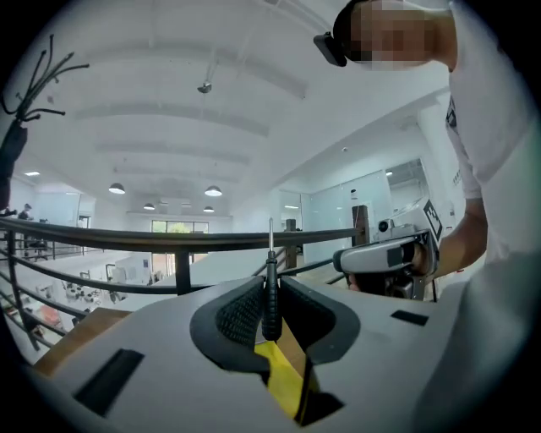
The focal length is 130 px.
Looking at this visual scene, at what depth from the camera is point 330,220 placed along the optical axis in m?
4.46

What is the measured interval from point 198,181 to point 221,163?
6.399 ft

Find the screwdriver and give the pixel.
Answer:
[269, 291]

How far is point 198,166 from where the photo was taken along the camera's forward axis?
486.0 centimetres

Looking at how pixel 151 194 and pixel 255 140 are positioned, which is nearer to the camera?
pixel 255 140

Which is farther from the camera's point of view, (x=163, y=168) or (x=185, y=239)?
(x=163, y=168)

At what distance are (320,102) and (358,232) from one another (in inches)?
101.35

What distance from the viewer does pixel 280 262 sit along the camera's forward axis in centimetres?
288.8

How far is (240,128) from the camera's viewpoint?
3.34 metres

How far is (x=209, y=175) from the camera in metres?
5.65

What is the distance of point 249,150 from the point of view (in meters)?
4.37

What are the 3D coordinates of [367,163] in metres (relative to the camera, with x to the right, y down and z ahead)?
(2.890, -1.580, 3.112)

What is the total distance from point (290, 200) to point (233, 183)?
326.2 cm

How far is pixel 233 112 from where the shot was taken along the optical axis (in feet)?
9.03

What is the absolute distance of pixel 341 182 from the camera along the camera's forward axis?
396.1 centimetres

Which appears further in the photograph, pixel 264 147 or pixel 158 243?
pixel 264 147

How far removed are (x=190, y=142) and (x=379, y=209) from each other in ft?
20.38

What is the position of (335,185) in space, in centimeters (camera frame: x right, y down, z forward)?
(235.8, -112.7, 428.3)
